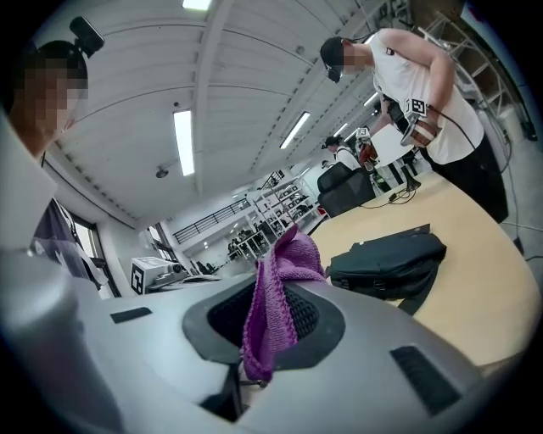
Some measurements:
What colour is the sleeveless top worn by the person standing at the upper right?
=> White
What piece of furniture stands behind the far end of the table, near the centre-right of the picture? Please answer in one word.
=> Chair
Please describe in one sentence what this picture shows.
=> A wide-angle view from a gripper shows a purple cloth held in front of a light wooden table with a black bag on it, with several people in a large indoor workspace.
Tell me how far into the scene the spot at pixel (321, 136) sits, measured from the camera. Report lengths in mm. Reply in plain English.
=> Its depth is about 4576mm.
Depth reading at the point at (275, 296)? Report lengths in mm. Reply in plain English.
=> Depth: 83mm.
